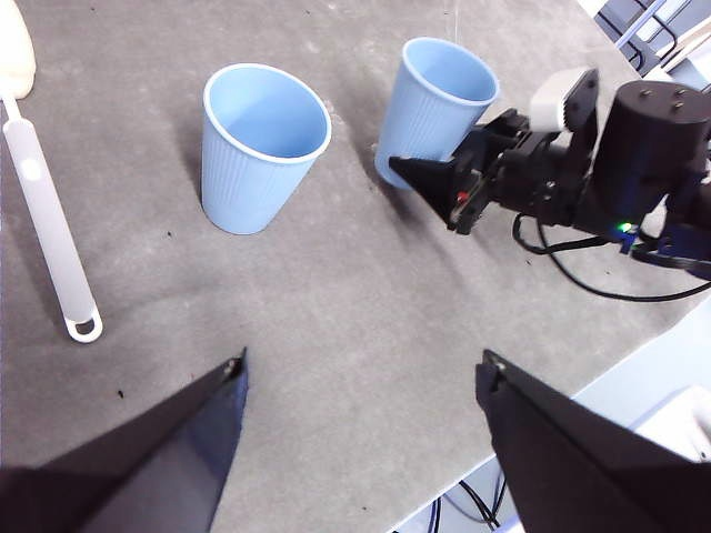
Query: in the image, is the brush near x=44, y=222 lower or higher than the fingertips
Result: In the image, the brush near x=44, y=222 appears higher than the fingertips.
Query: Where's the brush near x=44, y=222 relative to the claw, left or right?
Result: left
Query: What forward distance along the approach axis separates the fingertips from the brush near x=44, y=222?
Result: The brush near x=44, y=222: 7.8 in.
